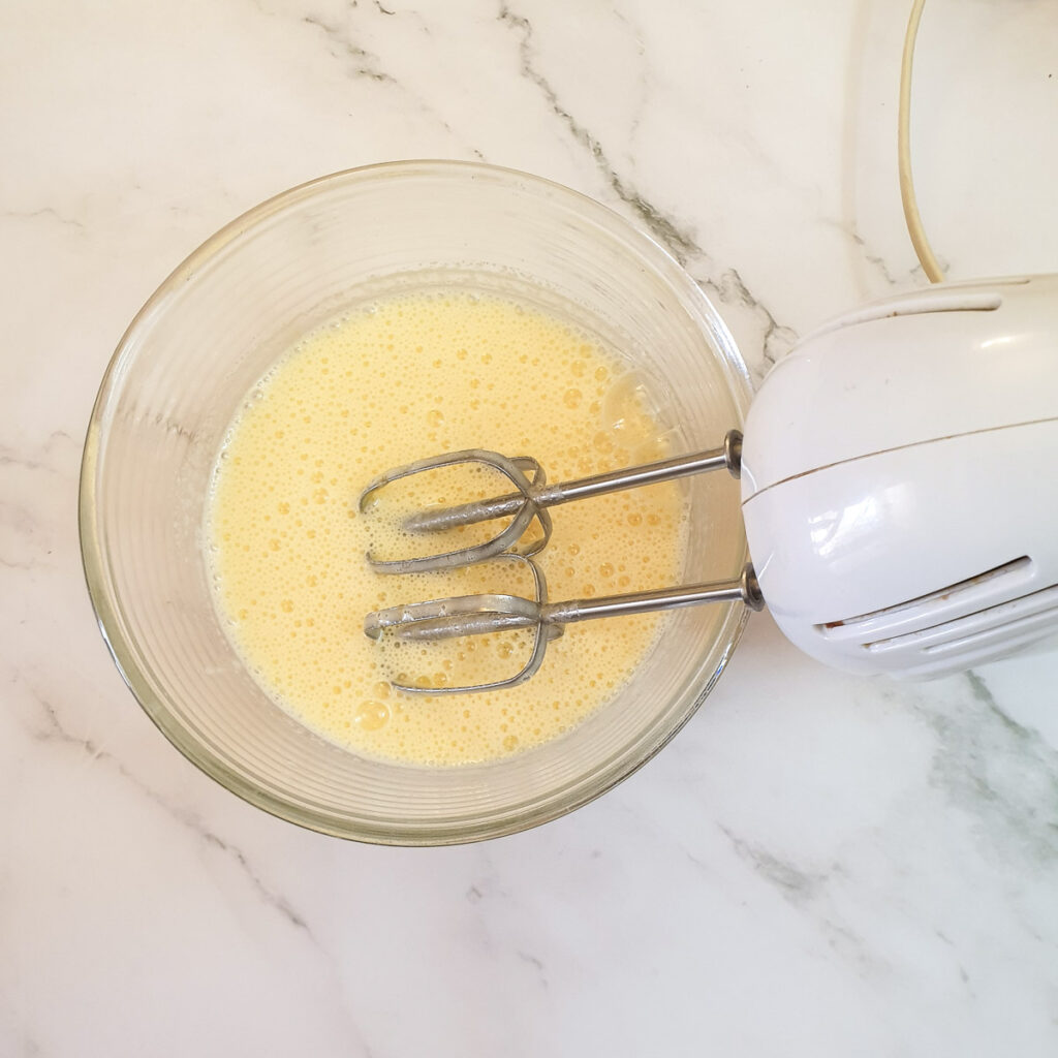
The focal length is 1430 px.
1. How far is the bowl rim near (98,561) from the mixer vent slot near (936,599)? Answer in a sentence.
Between the bowl rim near (98,561) and the mixer vent slot near (936,599), the distance is 25.4 centimeters.
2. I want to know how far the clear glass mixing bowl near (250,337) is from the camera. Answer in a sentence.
The camera is separated from the clear glass mixing bowl near (250,337) by 49.7 centimeters.
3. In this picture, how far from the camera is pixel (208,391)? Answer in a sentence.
The distance from the camera to pixel (208,391) comes out to 49.3 centimeters.
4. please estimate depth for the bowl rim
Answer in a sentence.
The distance from the camera to the bowl rim is 44.9 centimeters.
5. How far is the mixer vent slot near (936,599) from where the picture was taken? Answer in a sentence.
The distance from the camera to the mixer vent slot near (936,599) is 36.9 centimeters.
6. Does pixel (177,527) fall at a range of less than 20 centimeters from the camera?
No
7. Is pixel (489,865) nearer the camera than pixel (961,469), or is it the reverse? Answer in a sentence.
From the camera's viewpoint, the closer of pixel (489,865) and pixel (961,469) is pixel (961,469).
